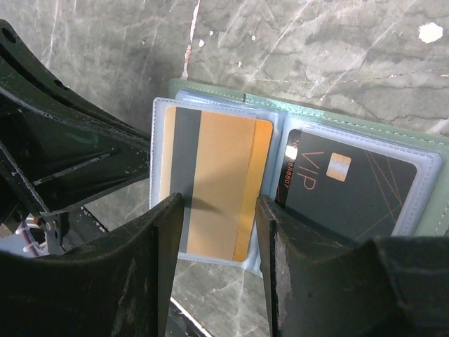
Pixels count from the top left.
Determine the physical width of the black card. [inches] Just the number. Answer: 2.1
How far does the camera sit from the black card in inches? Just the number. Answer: 4.6
